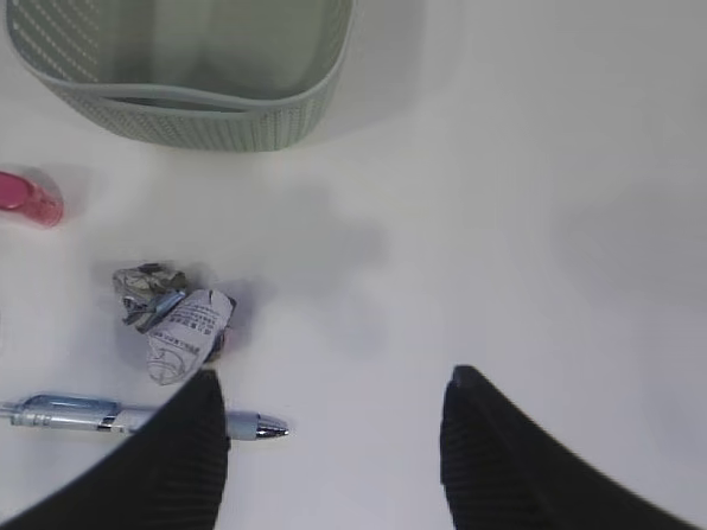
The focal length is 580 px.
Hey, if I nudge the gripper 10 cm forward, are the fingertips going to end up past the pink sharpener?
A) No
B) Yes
A
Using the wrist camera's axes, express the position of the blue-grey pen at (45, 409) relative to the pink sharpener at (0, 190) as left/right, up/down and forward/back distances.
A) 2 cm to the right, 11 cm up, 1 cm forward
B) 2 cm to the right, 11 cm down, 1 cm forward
B
